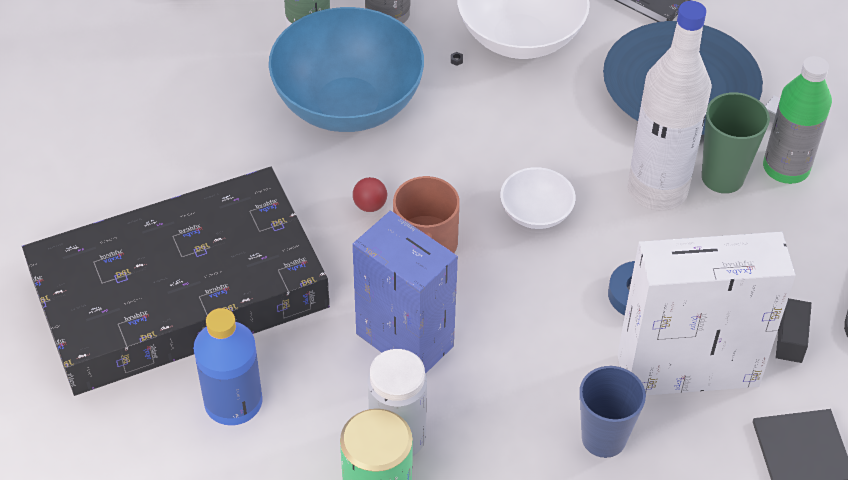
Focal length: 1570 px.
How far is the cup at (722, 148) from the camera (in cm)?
198.2
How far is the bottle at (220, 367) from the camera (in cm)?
164.8
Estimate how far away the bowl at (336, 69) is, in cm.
200.1
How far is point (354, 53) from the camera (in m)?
2.067
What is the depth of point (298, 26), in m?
2.028
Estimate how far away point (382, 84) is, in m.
2.050
